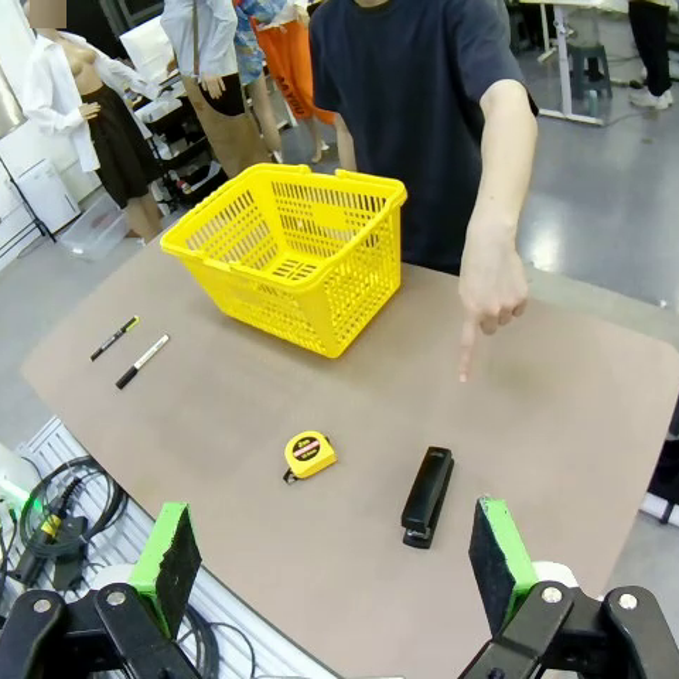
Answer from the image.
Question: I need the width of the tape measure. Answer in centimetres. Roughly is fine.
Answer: 6cm

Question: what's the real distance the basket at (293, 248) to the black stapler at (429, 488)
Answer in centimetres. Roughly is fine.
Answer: 59cm

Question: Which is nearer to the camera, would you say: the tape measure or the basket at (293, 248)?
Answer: The tape measure

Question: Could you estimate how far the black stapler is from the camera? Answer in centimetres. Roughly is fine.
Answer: 56cm

